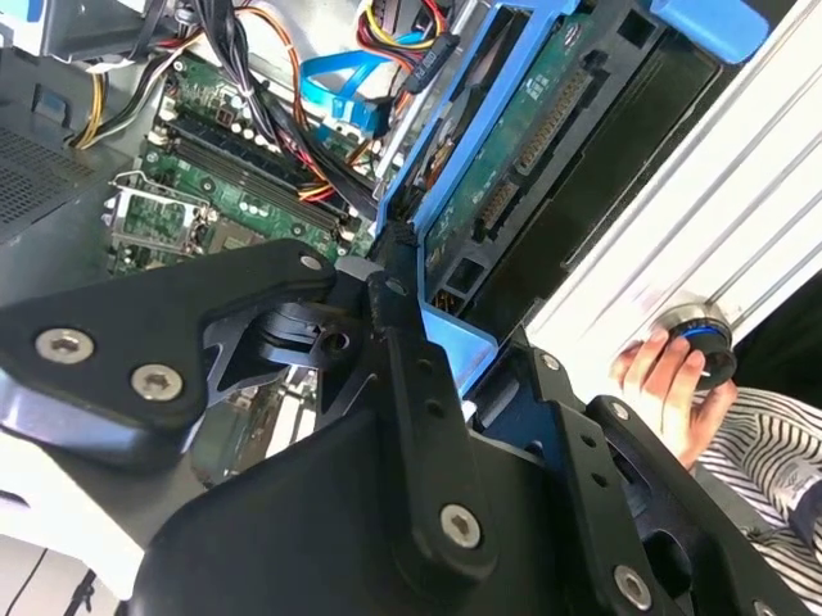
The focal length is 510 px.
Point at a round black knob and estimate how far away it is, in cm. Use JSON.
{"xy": [709, 334], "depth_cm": 43.9}
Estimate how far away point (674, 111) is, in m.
0.10
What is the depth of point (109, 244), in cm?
42.3
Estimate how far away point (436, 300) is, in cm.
13.2
